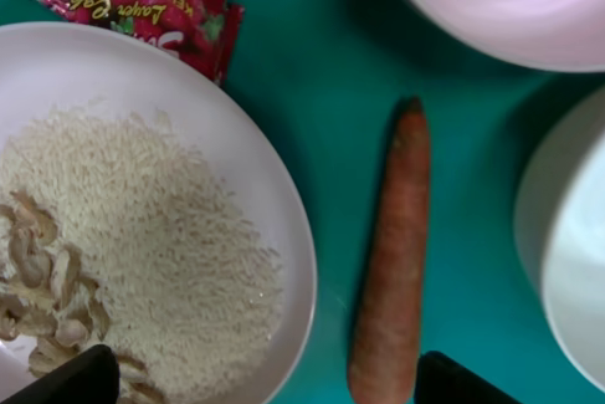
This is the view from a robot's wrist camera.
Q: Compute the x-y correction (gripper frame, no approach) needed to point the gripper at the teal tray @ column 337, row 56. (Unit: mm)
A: To line the gripper up with the teal tray @ column 337, row 56 in its own frame, it should move 26 mm to the right and 63 mm up.
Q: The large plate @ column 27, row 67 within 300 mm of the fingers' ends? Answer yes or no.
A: yes
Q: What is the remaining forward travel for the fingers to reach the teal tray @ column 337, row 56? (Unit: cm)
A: 8.8 cm.
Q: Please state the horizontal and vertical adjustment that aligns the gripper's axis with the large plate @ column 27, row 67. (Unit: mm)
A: Aligning the claw with the large plate @ column 27, row 67 in the gripper's own frame takes 89 mm to the left and 60 mm up.
